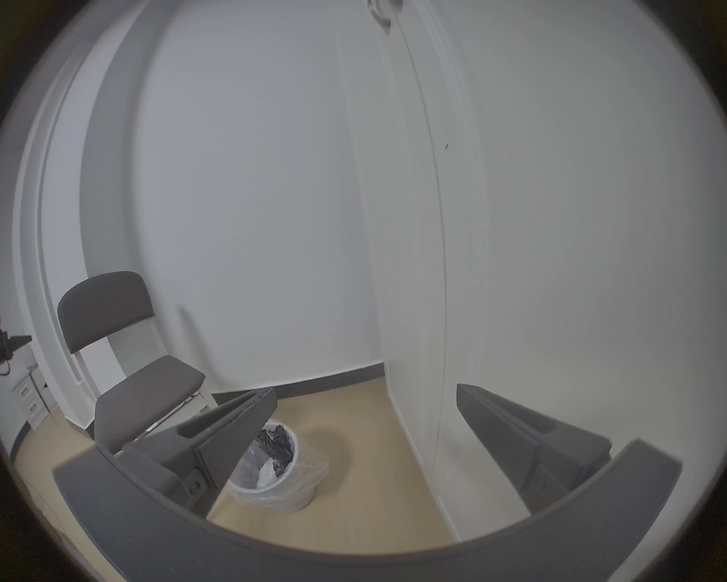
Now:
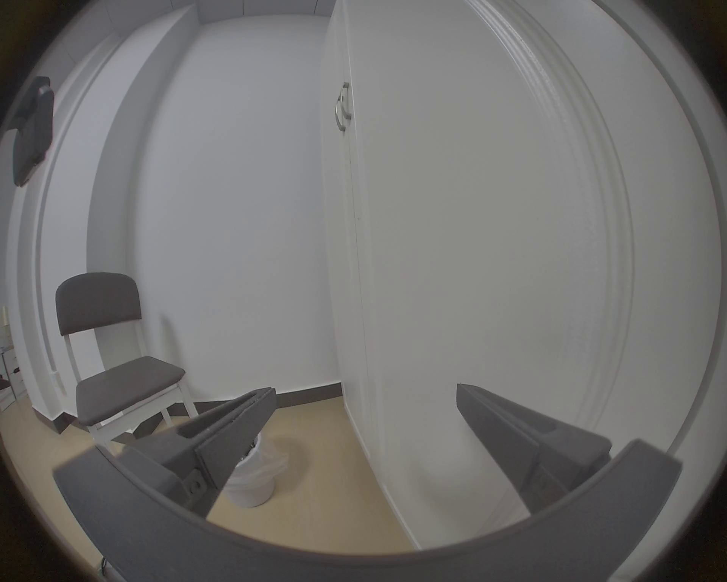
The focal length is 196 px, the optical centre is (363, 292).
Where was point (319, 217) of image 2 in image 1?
[348, 172]
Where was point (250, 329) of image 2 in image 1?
[277, 312]
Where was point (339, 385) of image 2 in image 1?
[381, 366]
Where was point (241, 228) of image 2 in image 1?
[253, 196]
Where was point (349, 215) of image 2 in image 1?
[413, 150]
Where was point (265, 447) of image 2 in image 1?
[305, 456]
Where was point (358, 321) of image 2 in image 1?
[432, 319]
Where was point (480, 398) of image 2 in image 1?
on the gripper
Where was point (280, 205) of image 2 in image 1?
[297, 163]
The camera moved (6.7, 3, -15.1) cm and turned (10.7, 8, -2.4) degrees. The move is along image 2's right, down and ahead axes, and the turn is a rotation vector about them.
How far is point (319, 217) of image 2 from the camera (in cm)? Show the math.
Match in image 1: (348, 172)
Lens distortion: too large to triangulate
Depth by eye ≈ 89.4 cm
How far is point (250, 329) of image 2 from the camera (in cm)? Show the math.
Match in image 1: (277, 312)
Lens distortion: too large to triangulate
Depth by eye ≈ 84.7 cm
